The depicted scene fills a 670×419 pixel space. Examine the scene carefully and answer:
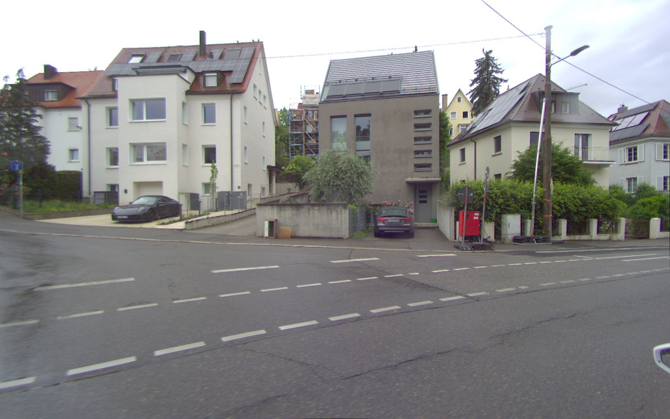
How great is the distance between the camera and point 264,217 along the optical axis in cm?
1511

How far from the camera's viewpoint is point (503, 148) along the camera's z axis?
89.8ft

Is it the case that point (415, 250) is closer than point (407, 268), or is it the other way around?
point (407, 268)

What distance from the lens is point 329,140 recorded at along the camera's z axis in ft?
76.2

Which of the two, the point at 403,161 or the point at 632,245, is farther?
the point at 403,161

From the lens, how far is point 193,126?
25.9 m

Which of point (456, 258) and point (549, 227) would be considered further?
point (549, 227)

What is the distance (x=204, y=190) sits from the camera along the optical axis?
1036 inches

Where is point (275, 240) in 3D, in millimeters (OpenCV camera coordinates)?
(-2225, 965, 12340)

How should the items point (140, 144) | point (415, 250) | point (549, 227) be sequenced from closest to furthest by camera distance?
1. point (415, 250)
2. point (549, 227)
3. point (140, 144)

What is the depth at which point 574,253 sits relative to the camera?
11.4 meters

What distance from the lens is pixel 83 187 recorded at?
26722mm

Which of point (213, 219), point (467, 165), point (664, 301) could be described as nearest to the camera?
point (664, 301)

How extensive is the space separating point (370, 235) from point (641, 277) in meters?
9.19

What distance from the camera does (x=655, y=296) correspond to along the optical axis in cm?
596

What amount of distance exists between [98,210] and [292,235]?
51.9ft

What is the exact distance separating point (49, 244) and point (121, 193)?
16.4 m

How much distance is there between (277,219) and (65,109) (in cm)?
3114

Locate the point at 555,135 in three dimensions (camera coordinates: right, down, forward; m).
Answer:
(17.33, -5.86, 27.29)

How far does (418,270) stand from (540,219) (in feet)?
36.1

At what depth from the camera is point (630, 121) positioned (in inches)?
1435

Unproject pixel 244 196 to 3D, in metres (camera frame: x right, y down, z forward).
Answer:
(-6.39, -1.02, 23.57)

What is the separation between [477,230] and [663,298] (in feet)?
29.7
